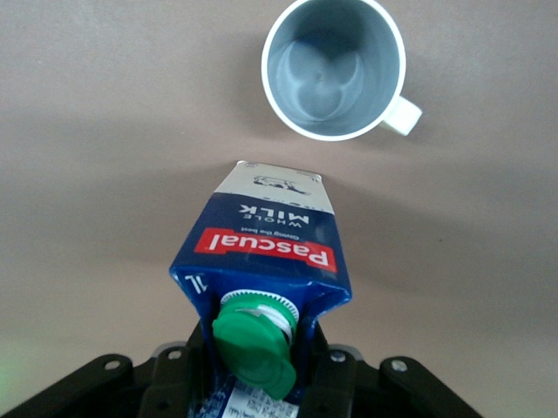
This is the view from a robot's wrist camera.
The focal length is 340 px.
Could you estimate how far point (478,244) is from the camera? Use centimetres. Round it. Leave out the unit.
33
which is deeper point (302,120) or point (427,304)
point (427,304)
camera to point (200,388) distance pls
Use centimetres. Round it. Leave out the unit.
12
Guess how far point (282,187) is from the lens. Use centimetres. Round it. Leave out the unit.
23
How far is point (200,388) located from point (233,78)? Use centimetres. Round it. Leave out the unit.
24
